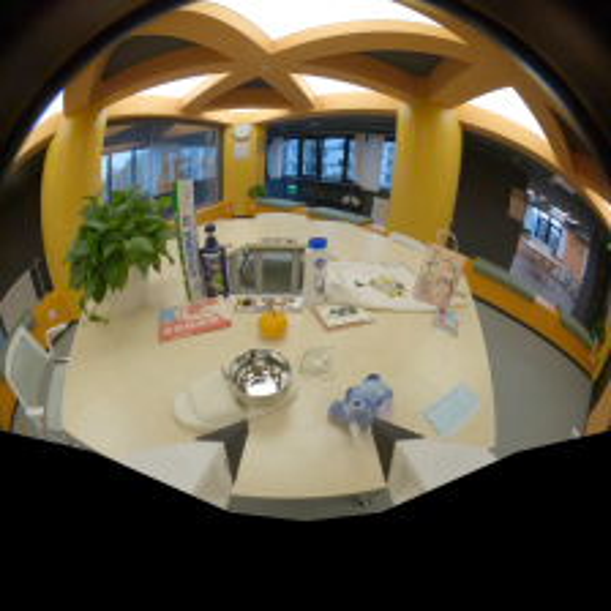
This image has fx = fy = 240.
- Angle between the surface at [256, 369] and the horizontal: 60 degrees
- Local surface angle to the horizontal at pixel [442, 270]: 72 degrees
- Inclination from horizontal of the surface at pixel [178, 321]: 1 degree
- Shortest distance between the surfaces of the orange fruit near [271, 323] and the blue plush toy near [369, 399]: 9.0 in
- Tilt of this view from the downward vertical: 57 degrees
